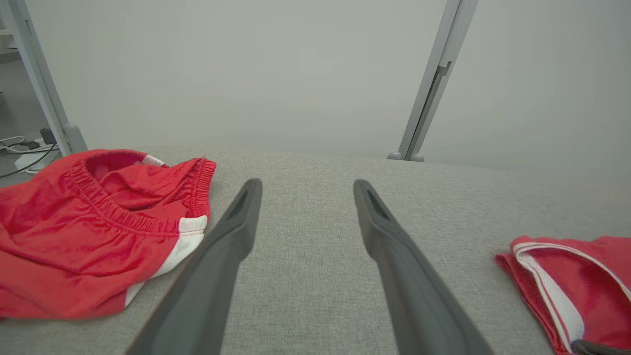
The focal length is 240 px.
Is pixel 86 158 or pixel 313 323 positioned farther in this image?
pixel 86 158

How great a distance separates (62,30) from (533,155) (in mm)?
1326

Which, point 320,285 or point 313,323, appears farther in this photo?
point 320,285

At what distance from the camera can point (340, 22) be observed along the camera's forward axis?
1.775 ft

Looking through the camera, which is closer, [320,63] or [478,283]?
[478,283]

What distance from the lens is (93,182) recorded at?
218 mm

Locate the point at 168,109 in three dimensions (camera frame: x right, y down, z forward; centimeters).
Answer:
(-39.7, -17.2, 65.5)

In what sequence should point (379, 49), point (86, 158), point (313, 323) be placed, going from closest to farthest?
point (313, 323) < point (86, 158) < point (379, 49)

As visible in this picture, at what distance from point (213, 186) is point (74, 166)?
131 millimetres

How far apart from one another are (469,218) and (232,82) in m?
0.588

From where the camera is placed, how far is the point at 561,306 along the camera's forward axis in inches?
6.98

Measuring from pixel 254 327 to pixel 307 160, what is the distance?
24.9 centimetres

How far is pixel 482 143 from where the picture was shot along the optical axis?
70.2 centimetres

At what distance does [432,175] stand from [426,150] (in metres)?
0.382

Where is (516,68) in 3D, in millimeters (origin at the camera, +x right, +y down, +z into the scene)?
(511, -261, 585)

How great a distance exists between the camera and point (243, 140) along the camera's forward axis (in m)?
0.705

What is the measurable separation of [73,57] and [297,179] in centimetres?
70.7

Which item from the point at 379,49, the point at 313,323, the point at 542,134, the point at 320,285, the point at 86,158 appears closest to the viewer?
the point at 313,323

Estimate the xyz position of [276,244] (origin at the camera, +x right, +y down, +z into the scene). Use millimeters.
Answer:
(-36, 70, 230)

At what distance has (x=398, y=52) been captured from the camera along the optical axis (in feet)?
1.882

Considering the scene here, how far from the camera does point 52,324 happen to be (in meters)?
0.156

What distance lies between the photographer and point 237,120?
2.202 feet

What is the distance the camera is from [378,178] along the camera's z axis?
1.152ft
